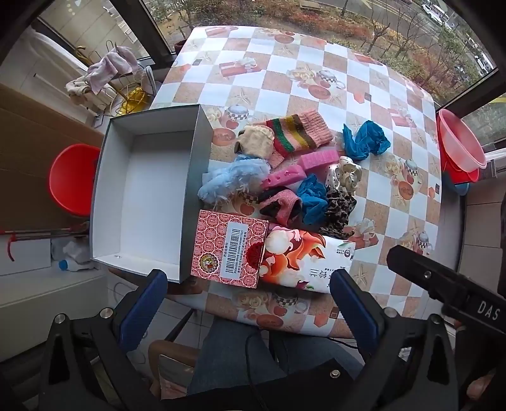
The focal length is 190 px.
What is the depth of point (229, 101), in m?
0.37
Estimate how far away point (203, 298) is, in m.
0.35
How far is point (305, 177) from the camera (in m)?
0.31
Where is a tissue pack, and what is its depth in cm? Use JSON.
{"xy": [307, 259], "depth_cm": 28.2}
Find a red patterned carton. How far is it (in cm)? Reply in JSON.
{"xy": [228, 250], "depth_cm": 20.6}
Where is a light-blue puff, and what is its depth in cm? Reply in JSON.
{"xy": [234, 180], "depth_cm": 31.0}
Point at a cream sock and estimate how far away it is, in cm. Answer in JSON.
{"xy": [256, 141], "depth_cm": 30.7}
